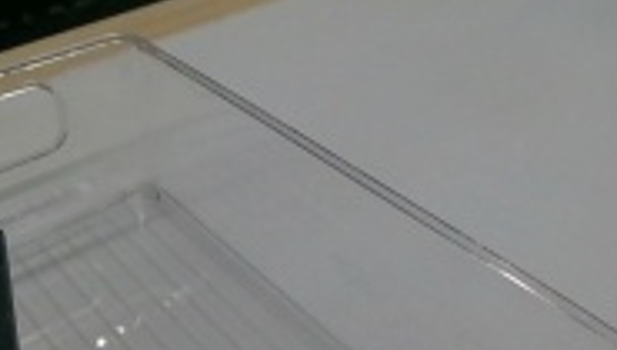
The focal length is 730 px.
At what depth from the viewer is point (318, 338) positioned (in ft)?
0.886

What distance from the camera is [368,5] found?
526mm

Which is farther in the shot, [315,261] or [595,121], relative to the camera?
[595,121]

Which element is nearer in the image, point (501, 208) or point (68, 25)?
point (501, 208)

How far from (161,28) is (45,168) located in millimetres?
201

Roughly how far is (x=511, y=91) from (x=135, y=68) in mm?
225

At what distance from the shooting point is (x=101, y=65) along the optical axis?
0.306 meters

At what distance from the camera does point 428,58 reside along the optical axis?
460mm

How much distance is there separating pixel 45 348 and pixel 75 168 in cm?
11.8

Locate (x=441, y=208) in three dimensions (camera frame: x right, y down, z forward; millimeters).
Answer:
(62, 16, 336)

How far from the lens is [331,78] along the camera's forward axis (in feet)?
1.437

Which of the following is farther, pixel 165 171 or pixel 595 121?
pixel 595 121

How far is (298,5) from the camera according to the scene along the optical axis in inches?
20.64

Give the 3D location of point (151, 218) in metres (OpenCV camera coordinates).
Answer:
(-0.071, 0.020, 0.326)

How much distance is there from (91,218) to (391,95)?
186 mm

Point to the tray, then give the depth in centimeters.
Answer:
(248, 161), 36.5 centimeters

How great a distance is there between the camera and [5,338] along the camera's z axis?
0.082m

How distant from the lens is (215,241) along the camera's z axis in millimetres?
315
